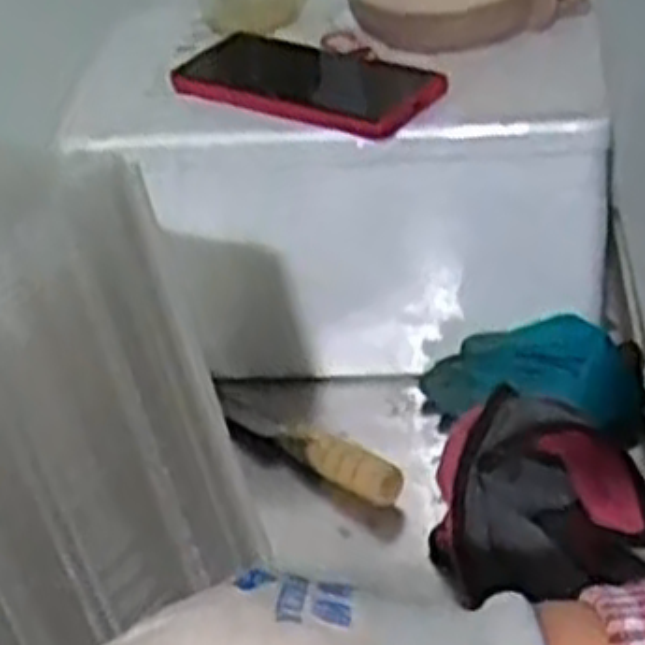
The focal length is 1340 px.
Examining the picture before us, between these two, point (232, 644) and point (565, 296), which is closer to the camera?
point (232, 644)

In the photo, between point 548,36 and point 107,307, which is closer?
point 107,307

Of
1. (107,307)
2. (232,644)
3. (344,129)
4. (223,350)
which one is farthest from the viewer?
(223,350)

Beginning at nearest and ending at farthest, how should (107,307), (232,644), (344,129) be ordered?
(232,644) → (107,307) → (344,129)

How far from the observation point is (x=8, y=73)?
3.668 feet

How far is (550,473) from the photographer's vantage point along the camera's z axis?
0.775 meters

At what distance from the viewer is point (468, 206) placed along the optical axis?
0.818 metres

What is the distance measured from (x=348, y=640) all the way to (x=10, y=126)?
34.68 inches

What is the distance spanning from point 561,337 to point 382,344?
119 millimetres

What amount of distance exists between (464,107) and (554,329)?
6.35 inches

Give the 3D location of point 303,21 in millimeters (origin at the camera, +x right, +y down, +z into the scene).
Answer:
(-12, -213, 965)

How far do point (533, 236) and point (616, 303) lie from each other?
0.491ft

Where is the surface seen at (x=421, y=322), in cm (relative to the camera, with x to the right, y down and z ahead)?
(6.5, 0.0, 88.2)

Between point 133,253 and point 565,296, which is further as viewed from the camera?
point 565,296

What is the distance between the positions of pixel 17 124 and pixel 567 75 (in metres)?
0.498

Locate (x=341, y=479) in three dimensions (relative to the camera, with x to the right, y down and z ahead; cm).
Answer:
(1.1, 9.4, 80.0)

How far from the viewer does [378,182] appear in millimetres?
809

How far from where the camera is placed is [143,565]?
0.586m

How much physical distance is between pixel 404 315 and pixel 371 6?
20.7 centimetres

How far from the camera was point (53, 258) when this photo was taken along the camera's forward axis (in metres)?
0.557

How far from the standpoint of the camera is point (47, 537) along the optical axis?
550 millimetres

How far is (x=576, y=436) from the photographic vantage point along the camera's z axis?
757mm

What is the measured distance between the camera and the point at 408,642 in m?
0.344
